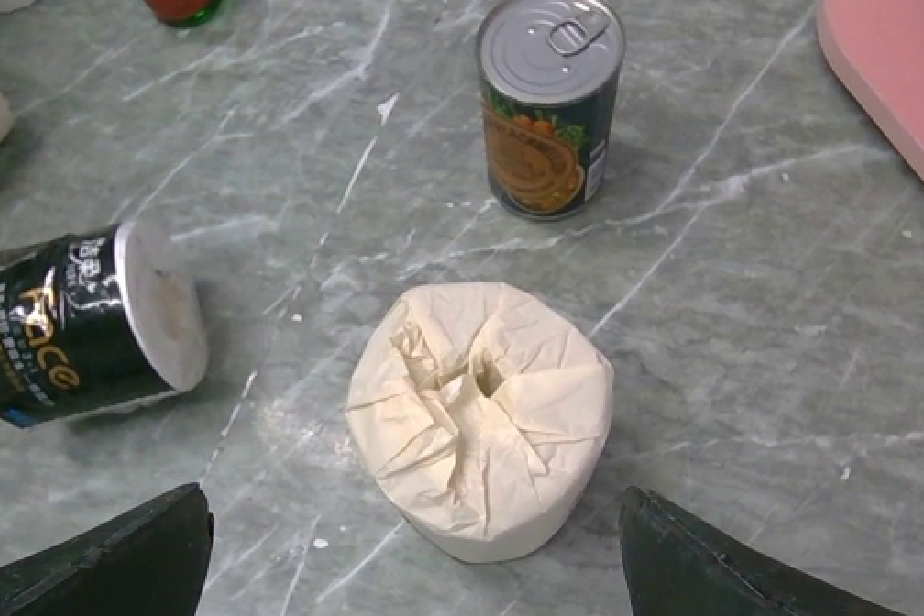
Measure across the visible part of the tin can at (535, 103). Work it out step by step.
True span: about 6.7 cm
Edges: (483, 103), (613, 103)
Apparent span = 613 - 483 = 130 px
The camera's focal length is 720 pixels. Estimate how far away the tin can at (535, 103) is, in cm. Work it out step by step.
Depth = focal length * true span / apparent span = 720 * 6.7 / 130 = 37.1 cm
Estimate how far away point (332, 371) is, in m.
0.440
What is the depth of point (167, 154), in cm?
50.2
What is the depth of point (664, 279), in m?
0.430
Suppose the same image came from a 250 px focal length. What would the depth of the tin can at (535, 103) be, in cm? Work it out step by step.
Depth = focal length * true span / apparent span = 250 * 6.7 / 130 = 12.9 cm
